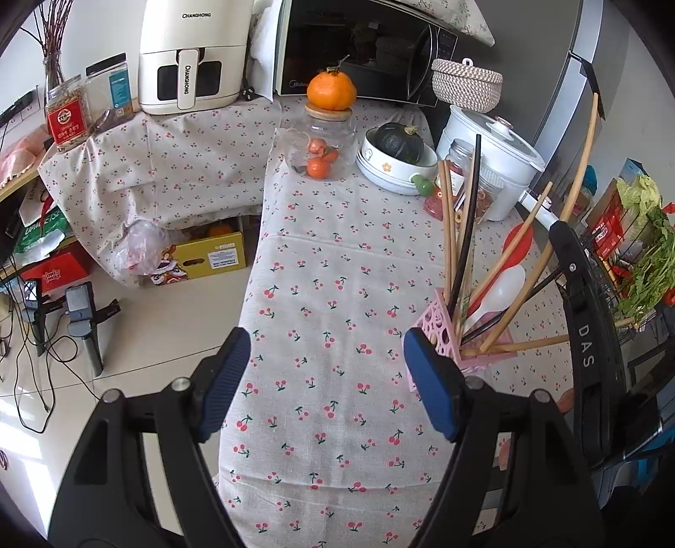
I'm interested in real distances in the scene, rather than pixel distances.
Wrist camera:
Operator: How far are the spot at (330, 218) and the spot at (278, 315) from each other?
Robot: Around 17.5 cm.
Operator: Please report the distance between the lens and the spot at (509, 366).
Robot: Around 27.4 cm.
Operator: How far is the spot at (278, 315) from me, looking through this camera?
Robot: Around 28.1 cm.
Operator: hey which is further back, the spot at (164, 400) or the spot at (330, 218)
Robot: The spot at (330, 218).
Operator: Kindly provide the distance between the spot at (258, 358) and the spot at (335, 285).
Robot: Around 12.8 cm.
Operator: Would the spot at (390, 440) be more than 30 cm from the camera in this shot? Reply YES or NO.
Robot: NO.
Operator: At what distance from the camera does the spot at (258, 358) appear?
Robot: Around 24.7 cm.
